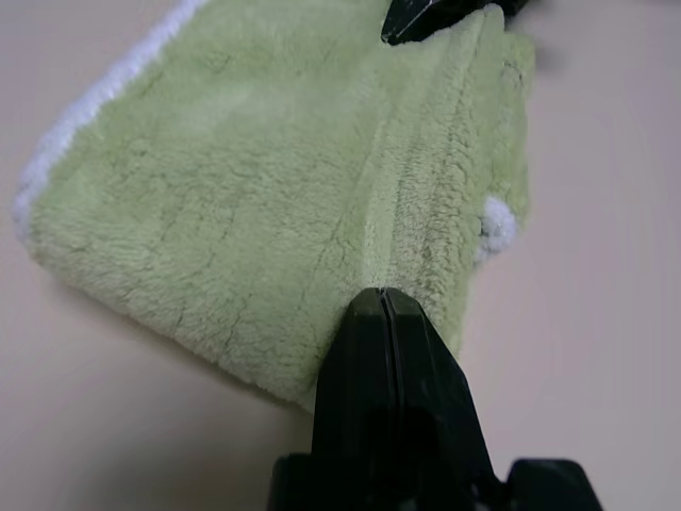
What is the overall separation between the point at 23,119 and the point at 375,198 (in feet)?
0.543

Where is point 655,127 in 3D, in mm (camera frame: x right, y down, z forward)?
(150, -63, 197)

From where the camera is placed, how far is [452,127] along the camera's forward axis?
195mm

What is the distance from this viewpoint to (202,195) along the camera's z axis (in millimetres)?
165

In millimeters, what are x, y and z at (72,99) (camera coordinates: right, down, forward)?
(-128, -76, 197)

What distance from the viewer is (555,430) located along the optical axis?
130 mm

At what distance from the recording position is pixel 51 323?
137 mm

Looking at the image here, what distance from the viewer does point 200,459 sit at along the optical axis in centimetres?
11.7

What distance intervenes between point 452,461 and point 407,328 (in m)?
0.046

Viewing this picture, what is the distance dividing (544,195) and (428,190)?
0.048 metres

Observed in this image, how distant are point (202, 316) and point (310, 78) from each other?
133 millimetres

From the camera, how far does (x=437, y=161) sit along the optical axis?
188mm

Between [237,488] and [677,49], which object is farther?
[677,49]

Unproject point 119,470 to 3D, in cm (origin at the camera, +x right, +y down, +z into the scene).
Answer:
(-6.1, 5.9, 11.5)

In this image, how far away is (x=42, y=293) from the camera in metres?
0.143

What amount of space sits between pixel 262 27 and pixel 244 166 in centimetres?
8.8

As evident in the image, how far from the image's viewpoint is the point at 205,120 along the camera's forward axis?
0.593ft

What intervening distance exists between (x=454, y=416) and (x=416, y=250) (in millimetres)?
79

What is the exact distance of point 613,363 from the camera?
0.141 m

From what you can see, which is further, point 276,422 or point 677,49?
point 677,49
